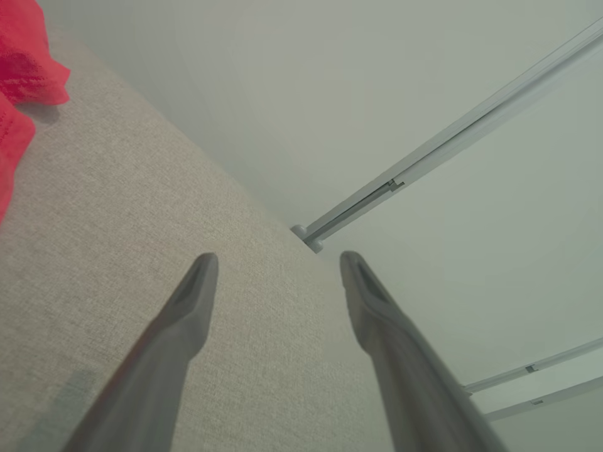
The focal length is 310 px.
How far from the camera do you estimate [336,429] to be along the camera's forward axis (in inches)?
9.77

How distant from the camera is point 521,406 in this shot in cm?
110.2

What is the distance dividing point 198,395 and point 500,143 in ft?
2.60

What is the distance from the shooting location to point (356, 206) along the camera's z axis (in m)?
0.81

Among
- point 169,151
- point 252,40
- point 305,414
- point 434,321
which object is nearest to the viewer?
point 305,414

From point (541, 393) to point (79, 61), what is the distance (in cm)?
154.4

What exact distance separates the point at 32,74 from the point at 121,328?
16.5 cm

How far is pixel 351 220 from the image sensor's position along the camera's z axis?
82.9 centimetres

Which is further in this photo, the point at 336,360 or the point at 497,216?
the point at 497,216

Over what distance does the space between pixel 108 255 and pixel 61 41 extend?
25.7cm

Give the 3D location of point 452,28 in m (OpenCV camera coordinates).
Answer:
(0.279, -0.366, 0.587)

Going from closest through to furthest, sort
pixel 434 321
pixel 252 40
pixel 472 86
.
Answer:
pixel 252 40 < pixel 472 86 < pixel 434 321

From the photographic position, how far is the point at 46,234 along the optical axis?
0.16m

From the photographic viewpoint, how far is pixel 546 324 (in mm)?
1040

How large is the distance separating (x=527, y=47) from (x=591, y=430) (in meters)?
1.13

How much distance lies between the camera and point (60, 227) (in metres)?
0.17

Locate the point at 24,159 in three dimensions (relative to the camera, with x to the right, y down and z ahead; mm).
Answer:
(-166, -40, 172)

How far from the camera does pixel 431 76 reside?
633 mm

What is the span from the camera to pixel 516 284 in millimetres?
946

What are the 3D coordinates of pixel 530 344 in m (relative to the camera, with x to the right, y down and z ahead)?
(0.819, 0.424, 1.101)

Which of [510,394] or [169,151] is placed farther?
[510,394]

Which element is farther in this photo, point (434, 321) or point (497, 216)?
point (434, 321)

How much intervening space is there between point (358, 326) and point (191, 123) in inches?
26.90
